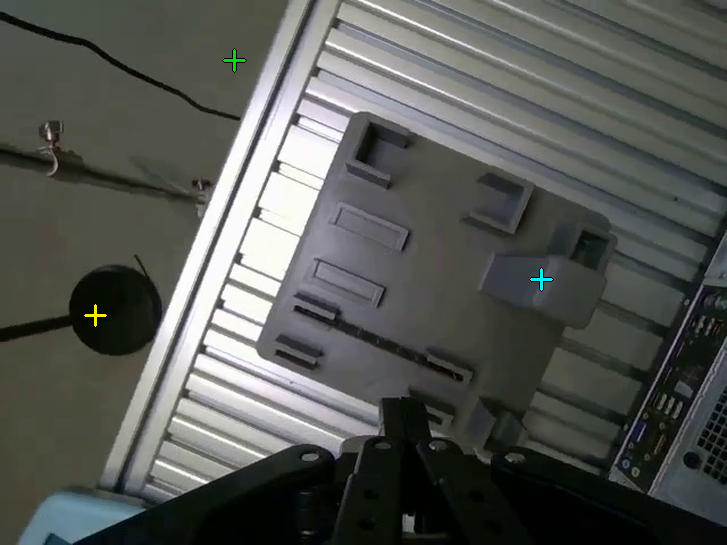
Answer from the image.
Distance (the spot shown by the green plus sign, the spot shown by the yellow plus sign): 29.0 inches
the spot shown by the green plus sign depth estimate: 44.2 inches
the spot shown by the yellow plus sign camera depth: 44.8 inches
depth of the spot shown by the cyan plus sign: 8.4 inches
